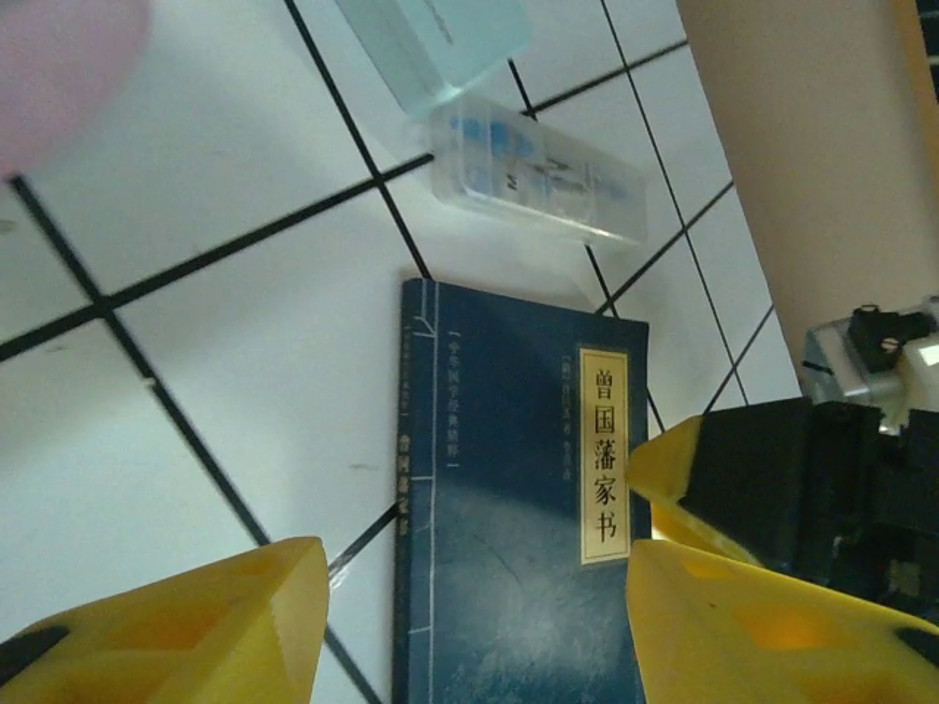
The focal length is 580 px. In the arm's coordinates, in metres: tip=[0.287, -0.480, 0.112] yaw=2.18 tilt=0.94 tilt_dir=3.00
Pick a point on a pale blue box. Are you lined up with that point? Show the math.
Pale blue box: at (432, 47)
Spot straight below the gripper: (238, 518)
Offset right in the picture ≈ 0.043 m
Offset up in the picture ≈ 0.156 m
Picture right, in the arm's axes = (cos(yaw), sin(yaw)) = (cos(2.18), sin(2.18)) = (-0.572, 0.820)
Picture up, in the arm's axes = (-sin(yaw), cos(yaw)) = (-0.820, -0.572)
Move = offset right × picture right + offset up × picture up = 0.043 × (-0.572, 0.820) + 0.156 × (-0.820, -0.572) = (-0.153, -0.054) m
Goal = tip + move = (0.287, -0.480) + (-0.153, -0.054) = (0.134, -0.534) m
Distance to move = √((-0.153)² + (-0.054)²) = 0.162 m
Lined up (within 0.02 m)? 0.162 ≥ 0.02, so no
